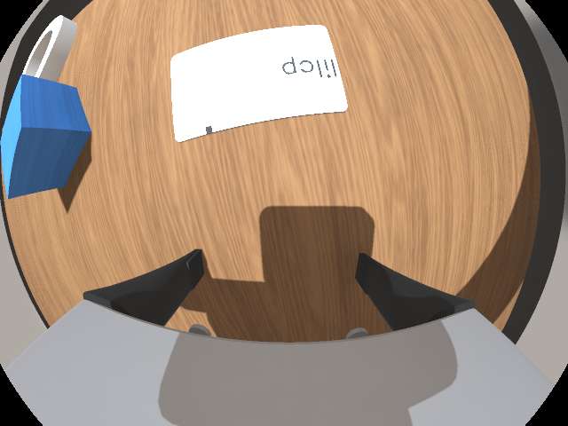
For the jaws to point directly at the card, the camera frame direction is up.
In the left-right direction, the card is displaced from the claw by 1 cm to the left.
